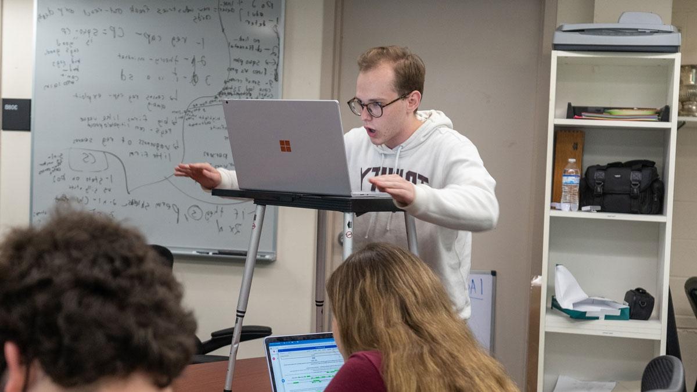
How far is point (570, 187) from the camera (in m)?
2.900
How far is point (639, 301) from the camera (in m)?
2.887
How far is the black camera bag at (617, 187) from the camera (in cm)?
286.9
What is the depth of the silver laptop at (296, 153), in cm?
159.5
